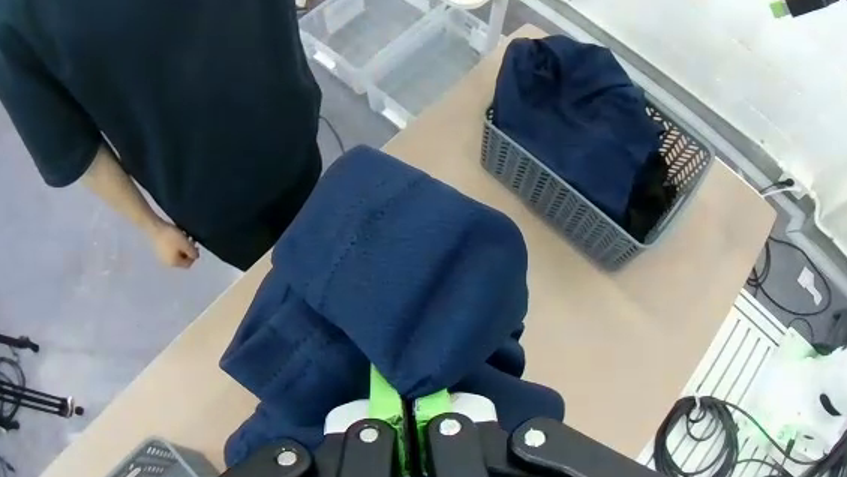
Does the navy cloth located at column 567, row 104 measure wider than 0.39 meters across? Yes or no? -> no
